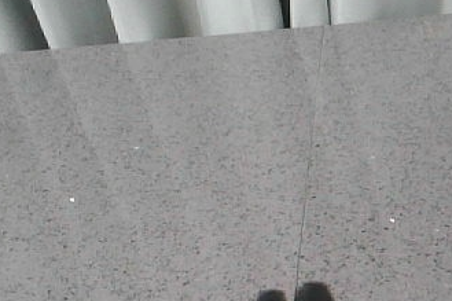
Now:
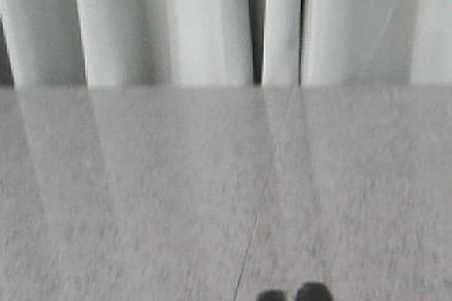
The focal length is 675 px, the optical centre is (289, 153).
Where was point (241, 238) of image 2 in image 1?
[292, 233]
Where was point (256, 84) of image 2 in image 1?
[286, 25]
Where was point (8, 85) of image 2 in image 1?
[43, 49]
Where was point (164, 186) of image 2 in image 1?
[212, 172]
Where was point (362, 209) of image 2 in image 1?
[404, 189]
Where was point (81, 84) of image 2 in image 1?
[113, 40]
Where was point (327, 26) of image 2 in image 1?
out of view
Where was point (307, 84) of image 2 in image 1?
[337, 21]
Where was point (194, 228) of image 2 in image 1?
[247, 224]
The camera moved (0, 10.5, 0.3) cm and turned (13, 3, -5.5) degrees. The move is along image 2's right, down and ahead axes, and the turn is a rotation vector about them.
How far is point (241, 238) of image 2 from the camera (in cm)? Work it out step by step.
Match in image 1: (292, 233)
Lens distortion: small
With the camera's turn undone = (292, 233) rotated by (-13, -3, 5.5) degrees = (240, 394)
Shift in y = 394 - 238 = 156 px
Pixels from centre = 394 - 153 = 241 px
Depth = (focal length * move down - pixels from centre * move ahead) / shift = (675 * 10.5 - 241 * 0.3) / 156 = (7087.5 - 72.3) / 156 = 7015.2 / 156 = 45.0 cm
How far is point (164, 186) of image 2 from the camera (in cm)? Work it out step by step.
Match in image 1: (212, 172)
Lens distortion: small
With the camera's turn undone = (212, 172) rotated by (-13, -3, 5.5) degrees = (164, 320)
Shift in y = 320 - 186 = 134 px
Pixels from centre = 320 - 153 = 167 px
Depth = (focal length * move down - pixels from centre * move ahead) / shift = (675 * 10.5 - 167 * 0.3) / 134 = (7087.5 - 50.1) / 134 = 7037.4 / 134 = 52.5 cm
